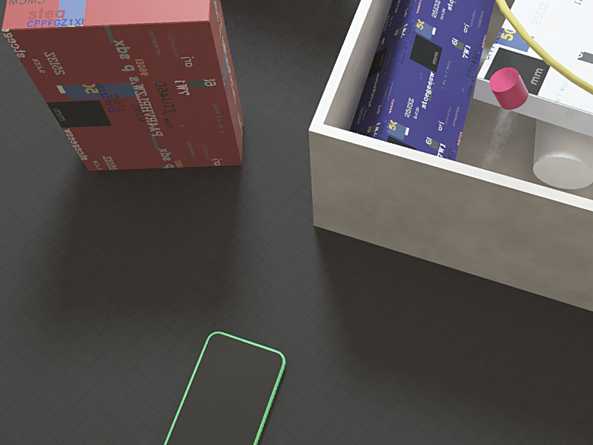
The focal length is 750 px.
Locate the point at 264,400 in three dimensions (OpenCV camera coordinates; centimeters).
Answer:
(-2.7, 14.9, 62.9)

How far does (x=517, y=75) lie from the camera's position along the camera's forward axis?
603 mm

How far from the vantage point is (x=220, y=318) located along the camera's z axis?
66.8 centimetres

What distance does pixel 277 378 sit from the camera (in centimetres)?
63.6

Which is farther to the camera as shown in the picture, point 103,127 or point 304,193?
point 304,193

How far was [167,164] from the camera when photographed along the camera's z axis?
2.386 ft

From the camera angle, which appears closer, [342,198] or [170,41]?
[170,41]

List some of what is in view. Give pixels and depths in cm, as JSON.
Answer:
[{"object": "box", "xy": [133, 78], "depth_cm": 59.9}, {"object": "cylinder", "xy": [508, 88], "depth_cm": 60.1}]

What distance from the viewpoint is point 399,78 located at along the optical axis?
2.063 ft

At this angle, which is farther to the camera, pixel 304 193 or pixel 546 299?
pixel 304 193

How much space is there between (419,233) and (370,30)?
0.582 feet

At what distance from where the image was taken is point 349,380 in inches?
25.23

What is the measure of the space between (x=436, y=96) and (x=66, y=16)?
30.7 cm

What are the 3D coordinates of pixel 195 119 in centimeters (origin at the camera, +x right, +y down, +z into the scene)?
(-8.9, -9.0, 65.5)

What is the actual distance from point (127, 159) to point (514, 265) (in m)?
0.369

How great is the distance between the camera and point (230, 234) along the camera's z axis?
702 millimetres

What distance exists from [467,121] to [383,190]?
7.61 inches

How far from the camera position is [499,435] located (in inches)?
24.28
